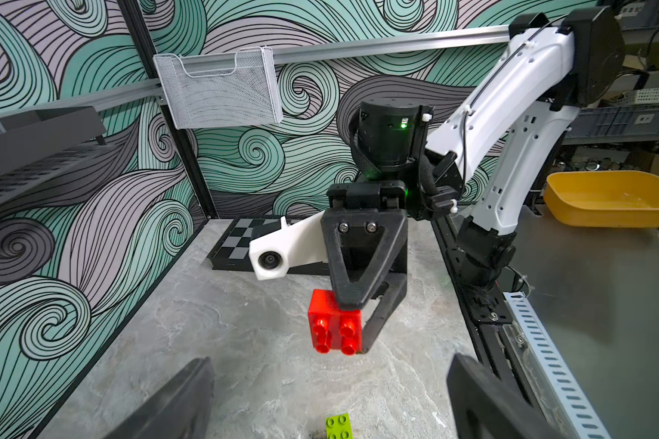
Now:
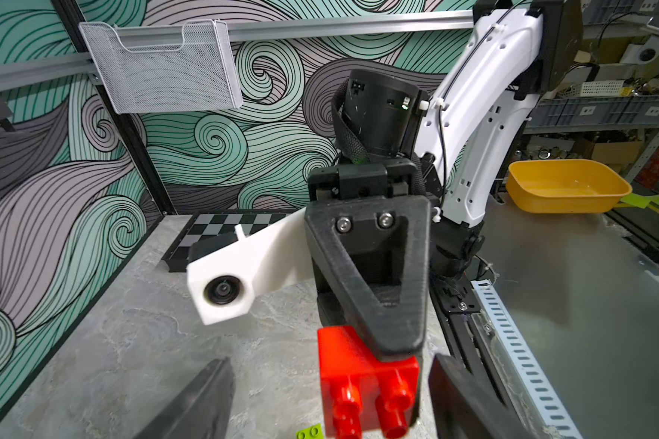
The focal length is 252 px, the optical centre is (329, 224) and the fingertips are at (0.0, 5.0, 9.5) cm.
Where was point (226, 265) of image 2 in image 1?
[272, 244]
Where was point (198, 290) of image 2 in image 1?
[255, 258]
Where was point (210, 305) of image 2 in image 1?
[262, 268]
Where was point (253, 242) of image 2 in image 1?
[289, 231]
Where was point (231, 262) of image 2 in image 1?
[275, 243]
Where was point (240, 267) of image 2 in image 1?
[280, 247]
